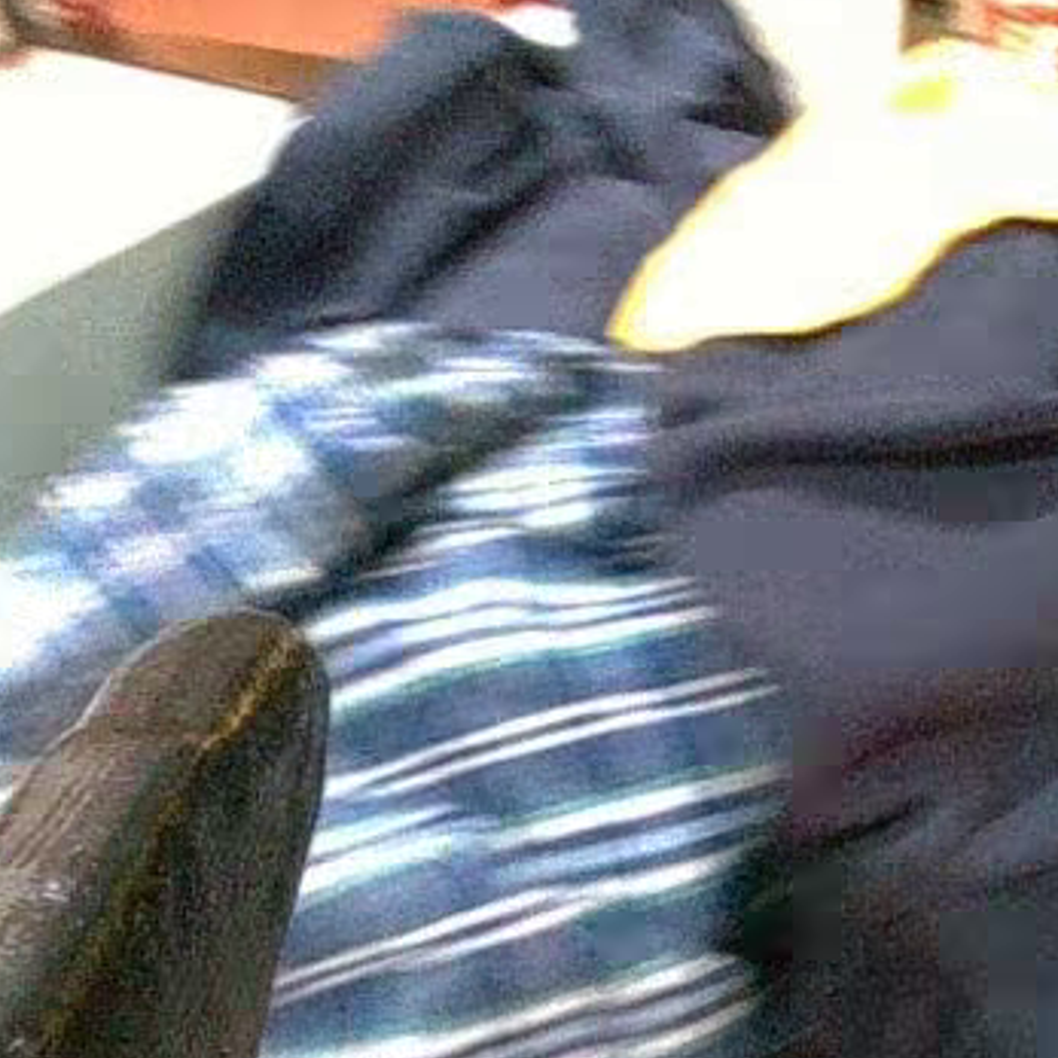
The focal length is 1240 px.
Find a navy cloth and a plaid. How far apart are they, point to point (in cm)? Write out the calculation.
Navy cloth: at (974, 480), depth ≈ 17.4 cm
Plaid: at (513, 1013), depth ≈ 17.4 cm
Difference across the image ≈ 9.9 cm
Depth difference = 17.4 - 17.4 = 0.0 cm
Distance = √(difference across the image² + depth difference²) = √(9.9² + 0.0²) = 9.9 cm
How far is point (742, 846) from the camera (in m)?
0.183
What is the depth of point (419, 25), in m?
0.366
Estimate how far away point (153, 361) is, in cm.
32.8
